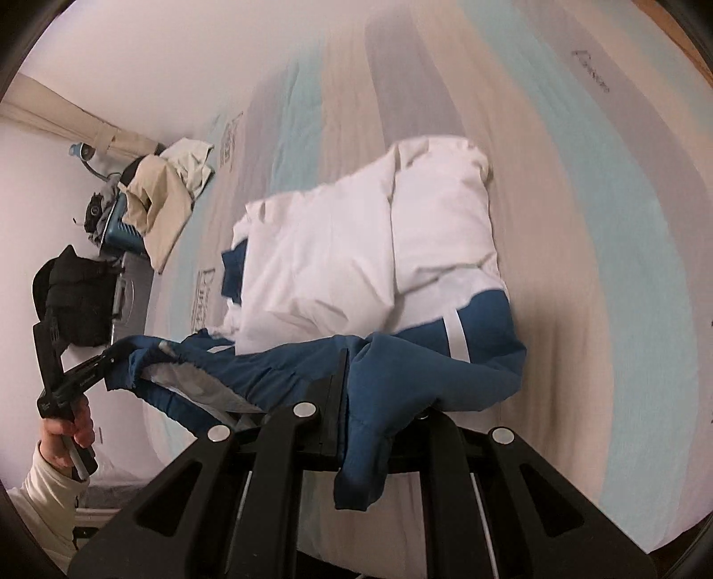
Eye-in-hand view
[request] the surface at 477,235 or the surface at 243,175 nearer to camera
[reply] It's the surface at 477,235.
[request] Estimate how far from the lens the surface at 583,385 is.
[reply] It's about 221 millimeters away.
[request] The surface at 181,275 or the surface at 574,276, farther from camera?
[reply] I think the surface at 181,275.
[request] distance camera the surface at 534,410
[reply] Close to 244 millimeters.
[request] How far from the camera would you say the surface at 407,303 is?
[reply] Its depth is about 335 millimeters.
